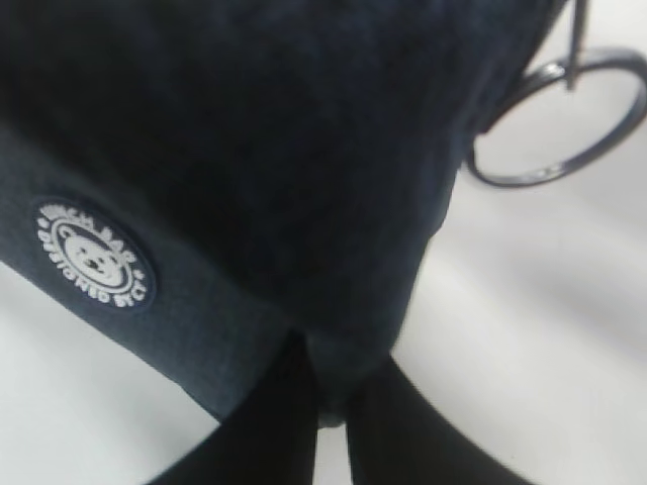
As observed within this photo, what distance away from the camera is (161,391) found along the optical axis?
203mm

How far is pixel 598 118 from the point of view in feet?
0.83

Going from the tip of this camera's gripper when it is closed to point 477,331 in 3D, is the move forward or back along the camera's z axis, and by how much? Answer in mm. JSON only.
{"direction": "forward", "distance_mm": 96}

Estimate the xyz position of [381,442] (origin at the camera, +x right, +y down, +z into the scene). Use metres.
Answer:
(0.008, 0.031, 0.072)

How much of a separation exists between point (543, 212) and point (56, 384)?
0.23 meters

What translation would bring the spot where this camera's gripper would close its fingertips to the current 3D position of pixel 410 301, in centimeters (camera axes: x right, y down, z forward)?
(3.5, -0.2, 9.8)

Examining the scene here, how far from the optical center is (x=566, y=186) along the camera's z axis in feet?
0.79

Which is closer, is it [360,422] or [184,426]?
[360,422]

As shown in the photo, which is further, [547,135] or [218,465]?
[547,135]

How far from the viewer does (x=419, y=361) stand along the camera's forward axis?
211mm

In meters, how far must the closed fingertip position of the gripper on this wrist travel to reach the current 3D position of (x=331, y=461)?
0.10

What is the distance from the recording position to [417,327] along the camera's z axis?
215 millimetres

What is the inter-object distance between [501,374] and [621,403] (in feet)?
0.17

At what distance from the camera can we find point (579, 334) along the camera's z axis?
0.714ft

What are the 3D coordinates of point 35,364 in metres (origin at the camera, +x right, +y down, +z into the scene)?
(-0.117, 0.056, 0.204)

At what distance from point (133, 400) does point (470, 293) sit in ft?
0.49

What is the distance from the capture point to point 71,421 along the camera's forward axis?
19.8cm

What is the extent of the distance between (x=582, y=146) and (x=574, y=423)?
0.13m

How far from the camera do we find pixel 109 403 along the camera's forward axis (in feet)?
0.66

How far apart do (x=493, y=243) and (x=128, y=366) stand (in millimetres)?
167

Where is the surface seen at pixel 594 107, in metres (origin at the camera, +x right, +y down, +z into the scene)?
(0.137, -0.060, 0.254)

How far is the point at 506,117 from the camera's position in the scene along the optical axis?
0.815ft

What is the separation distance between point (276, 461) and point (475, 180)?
0.20 m

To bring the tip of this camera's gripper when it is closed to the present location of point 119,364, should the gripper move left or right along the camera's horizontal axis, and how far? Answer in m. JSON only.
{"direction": "left", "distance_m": 0.086}

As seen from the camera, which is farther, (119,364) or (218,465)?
(119,364)
